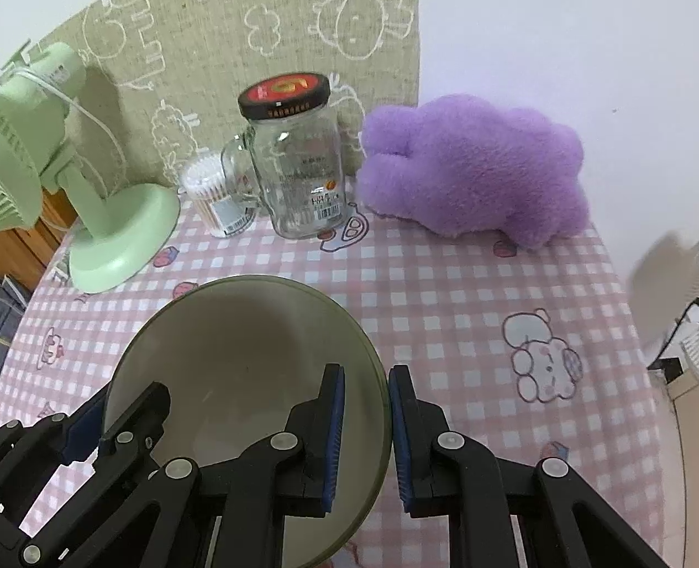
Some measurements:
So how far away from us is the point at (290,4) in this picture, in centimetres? 22.7 centimeters.
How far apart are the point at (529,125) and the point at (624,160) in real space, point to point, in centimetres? 19.2 centimeters.
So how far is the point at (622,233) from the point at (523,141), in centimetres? 31.2 centimeters.
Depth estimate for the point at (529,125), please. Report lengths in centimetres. 24.4 centimeters.
